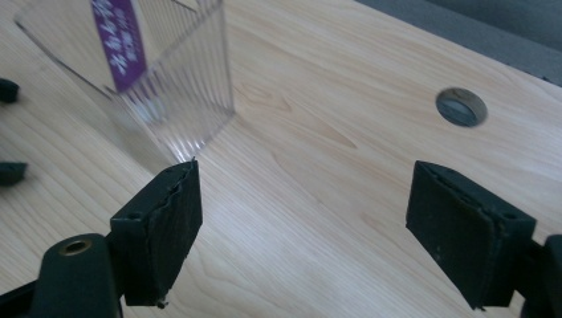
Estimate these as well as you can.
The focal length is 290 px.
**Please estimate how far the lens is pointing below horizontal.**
Around 62°

